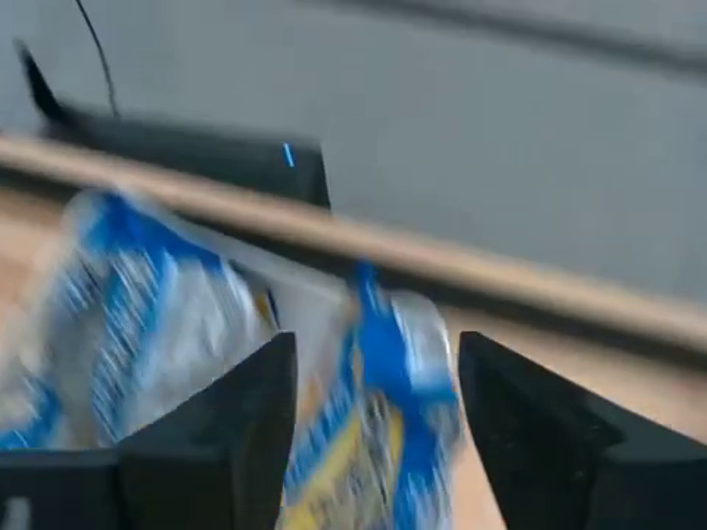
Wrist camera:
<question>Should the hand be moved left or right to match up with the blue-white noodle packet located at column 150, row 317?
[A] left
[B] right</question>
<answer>A</answer>
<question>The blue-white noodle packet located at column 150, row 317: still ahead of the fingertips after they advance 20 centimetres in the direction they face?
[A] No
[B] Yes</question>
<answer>A</answer>
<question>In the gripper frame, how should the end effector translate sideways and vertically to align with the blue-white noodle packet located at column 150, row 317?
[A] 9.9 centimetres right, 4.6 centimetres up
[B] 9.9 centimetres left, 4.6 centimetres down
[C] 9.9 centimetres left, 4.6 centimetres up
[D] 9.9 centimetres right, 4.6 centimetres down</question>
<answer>B</answer>
